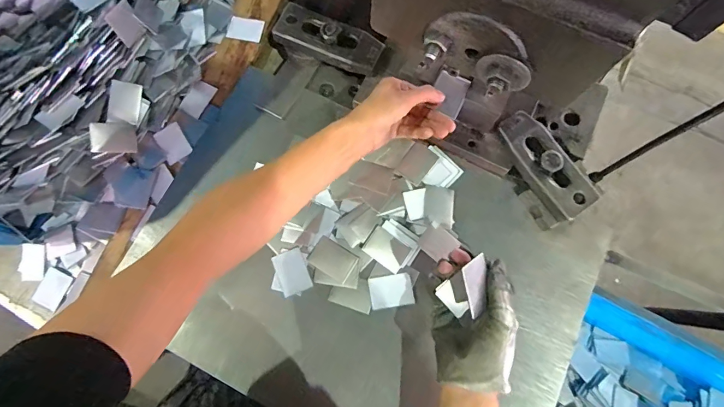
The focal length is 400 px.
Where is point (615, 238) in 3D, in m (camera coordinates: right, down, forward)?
(0.833, 0.114, 1.350)

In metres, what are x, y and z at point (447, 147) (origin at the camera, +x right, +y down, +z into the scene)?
(0.104, -0.068, 0.491)

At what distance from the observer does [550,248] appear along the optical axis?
0.49m

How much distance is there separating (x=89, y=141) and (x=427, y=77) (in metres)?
0.41

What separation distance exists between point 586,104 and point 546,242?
19.4 cm

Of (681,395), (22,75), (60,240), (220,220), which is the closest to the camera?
(220,220)

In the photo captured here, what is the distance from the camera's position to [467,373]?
341 mm

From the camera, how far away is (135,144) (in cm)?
49.4

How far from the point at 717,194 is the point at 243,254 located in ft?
5.43

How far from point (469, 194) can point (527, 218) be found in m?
0.08

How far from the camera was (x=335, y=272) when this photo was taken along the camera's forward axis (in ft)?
1.50

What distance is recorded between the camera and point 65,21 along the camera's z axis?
48.3 cm

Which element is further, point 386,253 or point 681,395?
point 681,395

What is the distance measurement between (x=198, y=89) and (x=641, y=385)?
758 millimetres

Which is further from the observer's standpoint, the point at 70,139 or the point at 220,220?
the point at 70,139

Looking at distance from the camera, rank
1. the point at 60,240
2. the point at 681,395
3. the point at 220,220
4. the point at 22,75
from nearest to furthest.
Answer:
1. the point at 220,220
2. the point at 22,75
3. the point at 60,240
4. the point at 681,395

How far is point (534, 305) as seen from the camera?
18.82 inches

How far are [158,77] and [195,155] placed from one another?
10.9cm

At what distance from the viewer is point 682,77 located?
1.57m

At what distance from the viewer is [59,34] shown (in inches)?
18.36

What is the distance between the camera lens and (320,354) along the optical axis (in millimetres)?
441

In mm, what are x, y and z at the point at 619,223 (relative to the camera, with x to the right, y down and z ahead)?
(833, 64, 1325)

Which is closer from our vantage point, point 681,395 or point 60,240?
point 60,240
